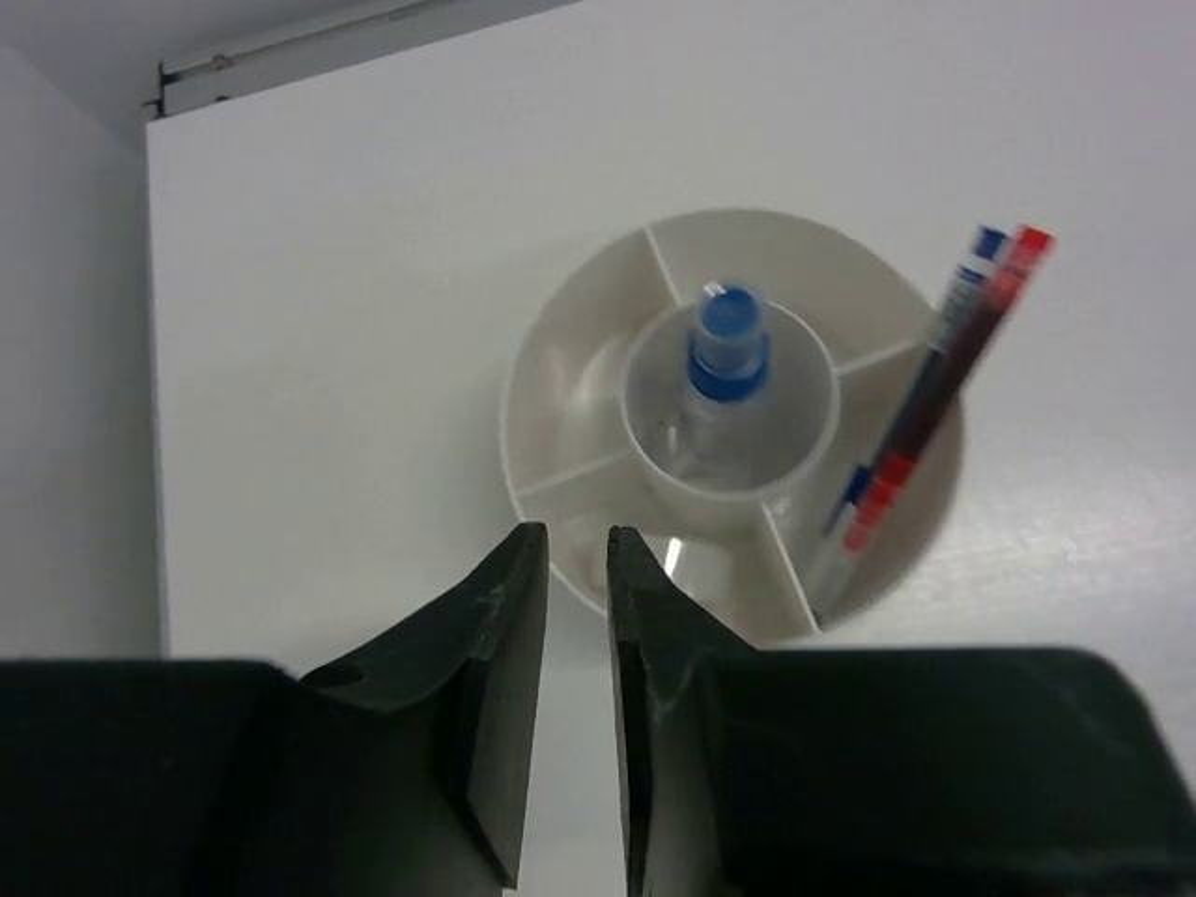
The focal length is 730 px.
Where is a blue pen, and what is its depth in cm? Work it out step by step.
Position in the image: (965, 288)
Opposite edges: (852, 509), (996, 230)
Size in pixels = √((996 − 852)² + (509 − 230)²) = 314 px
Actual size ≈ 9.3 cm
Distance from the camera = focal length × actual size ÷ size in pixels = 730 × 9.3 ÷ 314 = 21.6 cm
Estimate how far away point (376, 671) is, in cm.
7.4
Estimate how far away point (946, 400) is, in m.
0.219
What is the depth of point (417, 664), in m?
0.078
